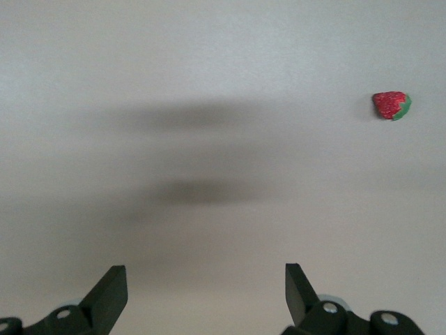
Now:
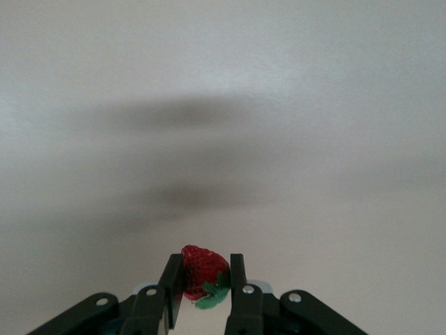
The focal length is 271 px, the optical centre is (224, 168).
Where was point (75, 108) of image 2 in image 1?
[82, 16]
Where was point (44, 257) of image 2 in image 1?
[49, 171]
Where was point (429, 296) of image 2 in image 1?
[422, 230]
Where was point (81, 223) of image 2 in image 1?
[85, 137]
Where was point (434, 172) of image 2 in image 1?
[436, 98]
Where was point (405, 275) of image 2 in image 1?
[400, 206]
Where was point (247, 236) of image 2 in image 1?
[246, 158]
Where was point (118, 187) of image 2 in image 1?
[122, 101]
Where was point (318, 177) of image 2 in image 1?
[318, 98]
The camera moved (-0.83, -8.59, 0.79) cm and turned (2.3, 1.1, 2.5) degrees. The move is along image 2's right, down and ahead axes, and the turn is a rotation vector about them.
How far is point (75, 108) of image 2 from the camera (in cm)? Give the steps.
Match in image 1: (82, 16)
Lens distortion: small
With the camera's turn undone = (82, 16) rotated by (-2.3, -1.1, -2.5) degrees = (72, 35)
Parallax in y = 35 - 108 = -73 px
Pixels from centre = 35 - 168 = -133 px
Depth = (focal length * move down - pixels from centre * move ahead) / parallax = (271 * (-8.59) - (-133) * 0.79) / (-73) = (-2327.89 - (-105.07)) / (-73) = -2222.82 / (-73) = 30.4 cm
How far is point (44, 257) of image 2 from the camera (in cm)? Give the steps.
Match in image 1: (49, 171)
Lens distortion: small
With the camera's turn undone = (49, 171) rotated by (-2.3, -1.1, -2.5) degrees = (42, 190)
Parallax in y = 190 - 257 = -67 px
Pixels from centre = 190 - 168 = 22 px
Depth = (focal length * move down - pixels from centre * move ahead) / parallax = (271 * (-8.59) - 22 * 0.79) / (-67) = (-2327.89 - 17.38) / (-67) = -2345.27 / (-67) = 35.0 cm
